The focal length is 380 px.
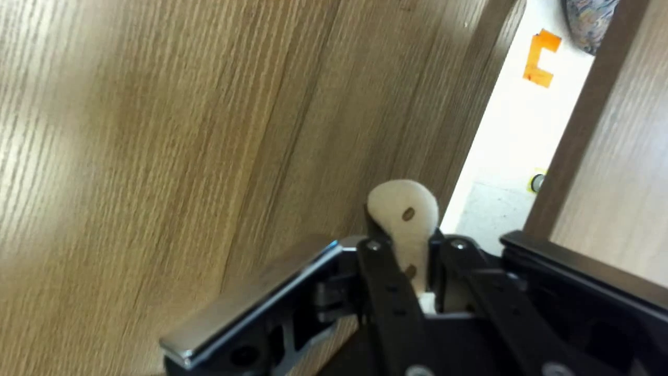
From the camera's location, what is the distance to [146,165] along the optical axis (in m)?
0.235

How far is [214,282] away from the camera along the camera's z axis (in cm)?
26.9

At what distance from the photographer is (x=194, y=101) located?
0.234 m

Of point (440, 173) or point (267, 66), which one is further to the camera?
point (440, 173)

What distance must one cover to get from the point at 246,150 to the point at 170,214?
2.50 inches

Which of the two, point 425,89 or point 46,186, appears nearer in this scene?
point 46,186

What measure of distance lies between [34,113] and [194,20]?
0.101 metres

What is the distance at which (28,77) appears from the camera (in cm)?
20.4

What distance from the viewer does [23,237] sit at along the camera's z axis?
0.732 feet

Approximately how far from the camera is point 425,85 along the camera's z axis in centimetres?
28.2

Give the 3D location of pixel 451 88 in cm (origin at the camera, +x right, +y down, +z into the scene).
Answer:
(8.9, -7.7, 29.0)

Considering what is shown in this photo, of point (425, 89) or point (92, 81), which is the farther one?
point (425, 89)

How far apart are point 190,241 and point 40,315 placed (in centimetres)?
9.8

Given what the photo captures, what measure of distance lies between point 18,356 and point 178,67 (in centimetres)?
20.6

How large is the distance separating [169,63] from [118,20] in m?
0.032

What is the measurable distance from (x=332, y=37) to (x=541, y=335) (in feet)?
0.718

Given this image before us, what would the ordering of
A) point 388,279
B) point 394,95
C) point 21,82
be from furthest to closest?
point 394,95
point 21,82
point 388,279

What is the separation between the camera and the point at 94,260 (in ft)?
0.785

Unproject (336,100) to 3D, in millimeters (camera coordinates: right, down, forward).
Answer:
(1, -62, 263)

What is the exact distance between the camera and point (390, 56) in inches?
10.54

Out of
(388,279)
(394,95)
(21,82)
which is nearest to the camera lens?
(388,279)

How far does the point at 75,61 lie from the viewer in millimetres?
209

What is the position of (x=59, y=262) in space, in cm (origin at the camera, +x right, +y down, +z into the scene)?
(-16.7, 4.5, 23.3)
